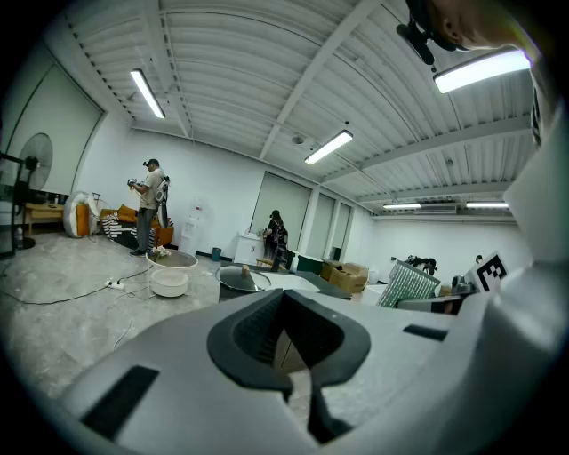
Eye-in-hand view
Let me know the depth of the lid at pixel (x=244, y=276).

0.71 meters.

Let me know the depth of the spot at pixel (x=191, y=179).

2.81 meters.

Let me know the depth of the spot at pixel (x=243, y=288).

0.57 meters.

Let me know the depth of the spot at pixel (x=260, y=254).

3.00 meters.

Let me know the depth of the spot at pixel (x=180, y=311).

1.04 meters.

Let me know the depth of the spot at pixel (x=257, y=169).

3.42 meters.

